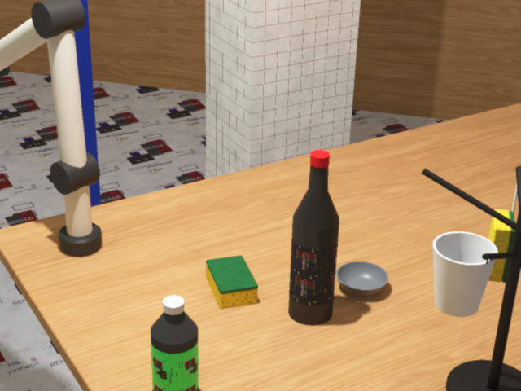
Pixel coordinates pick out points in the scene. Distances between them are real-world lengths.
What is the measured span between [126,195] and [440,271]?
2232 mm

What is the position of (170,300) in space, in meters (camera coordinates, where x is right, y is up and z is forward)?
(-0.128, -0.150, 1.298)

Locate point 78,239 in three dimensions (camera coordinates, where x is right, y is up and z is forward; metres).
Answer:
(-0.337, -0.081, 1.691)

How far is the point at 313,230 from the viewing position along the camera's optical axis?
1443 millimetres

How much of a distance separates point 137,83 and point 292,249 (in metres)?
2.94

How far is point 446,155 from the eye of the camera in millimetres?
2128

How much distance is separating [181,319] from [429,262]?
1.968ft

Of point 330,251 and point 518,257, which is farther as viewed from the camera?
point 330,251

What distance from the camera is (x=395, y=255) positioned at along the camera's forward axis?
1.73 metres

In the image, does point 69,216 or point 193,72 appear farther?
point 193,72

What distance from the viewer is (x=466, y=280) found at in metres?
1.22

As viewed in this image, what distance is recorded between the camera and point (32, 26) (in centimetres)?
156.3

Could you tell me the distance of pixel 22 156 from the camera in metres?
3.60

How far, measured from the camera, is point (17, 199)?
3.30 meters

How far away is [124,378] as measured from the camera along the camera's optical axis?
4.590 feet

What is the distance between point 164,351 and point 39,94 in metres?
3.09

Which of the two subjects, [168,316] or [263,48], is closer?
[168,316]
